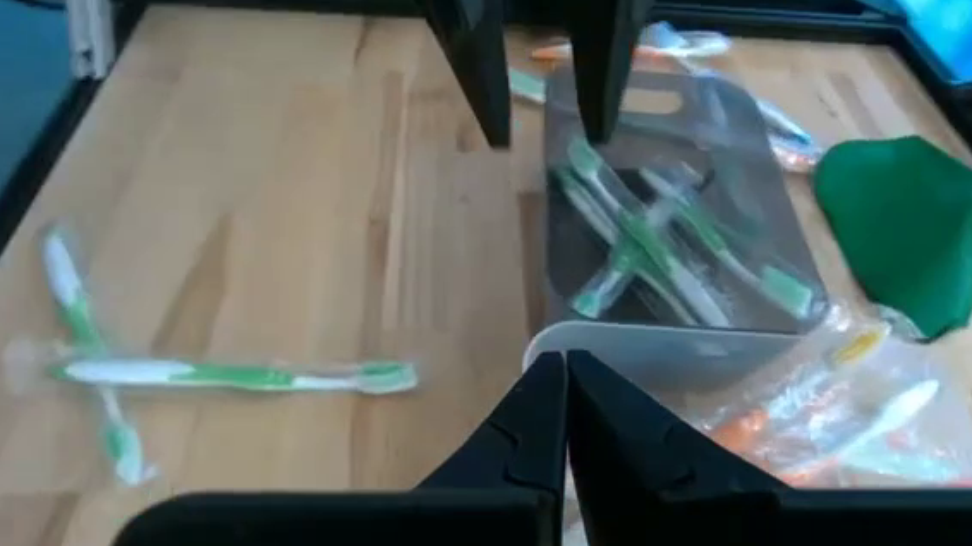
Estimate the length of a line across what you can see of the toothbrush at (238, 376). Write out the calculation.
Physical size ≈ 18.7 cm
Opposite edges: (55, 373), (416, 379)
Size in pixels = √((416 − 55)² + (379 − 373)²) = 361 px
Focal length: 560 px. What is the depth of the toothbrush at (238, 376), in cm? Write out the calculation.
Distance = focal length × physical size ÷ size in pixels = 560 × 18.7 ÷ 361 = 29.0 cm
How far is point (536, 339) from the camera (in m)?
0.241
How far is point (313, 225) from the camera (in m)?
0.364
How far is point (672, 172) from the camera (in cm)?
40.5
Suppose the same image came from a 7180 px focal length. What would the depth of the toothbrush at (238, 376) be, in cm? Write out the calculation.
Distance = focal length × physical size ÷ size in pixels = 7180 × 18.7 ÷ 361 = 371.9 cm
